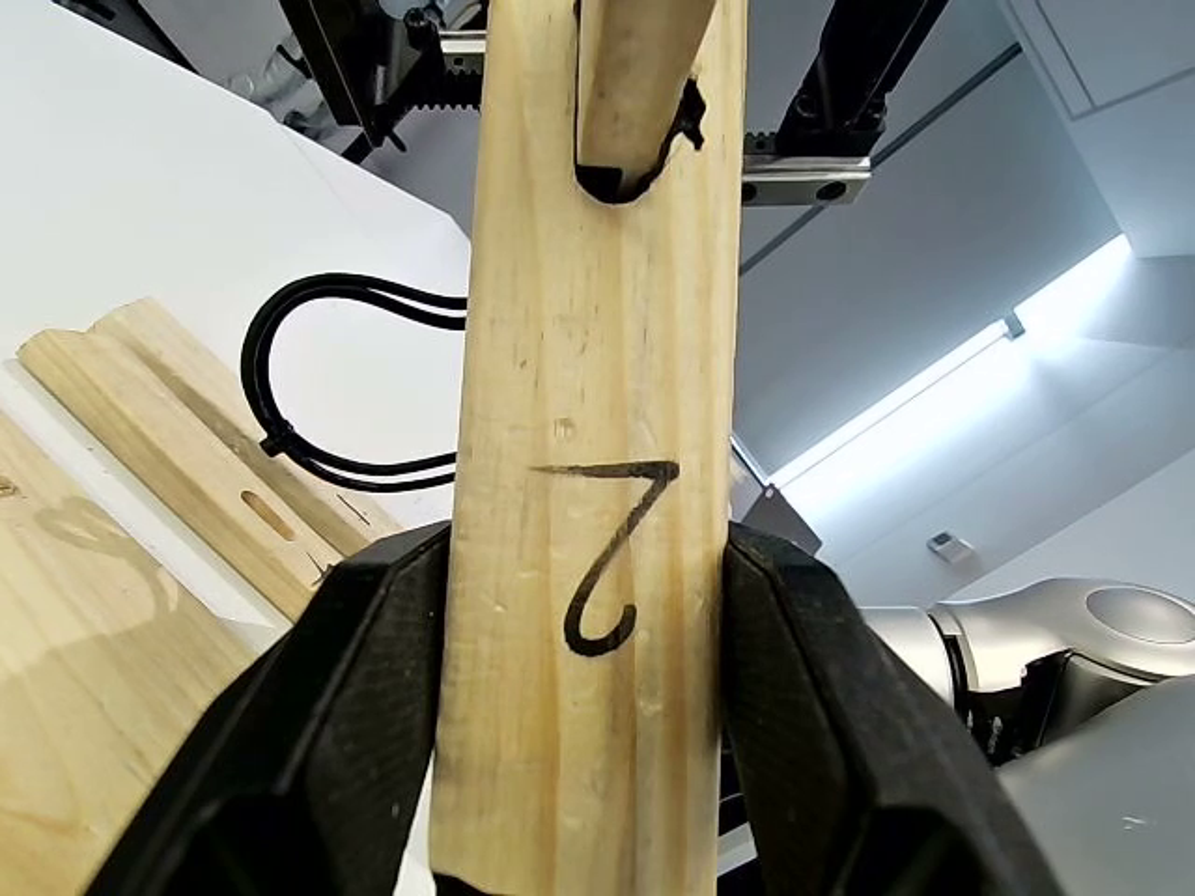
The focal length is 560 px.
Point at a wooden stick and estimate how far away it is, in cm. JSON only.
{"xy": [579, 717], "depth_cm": 7.7}
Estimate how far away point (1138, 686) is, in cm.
24.8
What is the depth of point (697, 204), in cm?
8.2
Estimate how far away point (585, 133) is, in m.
0.077
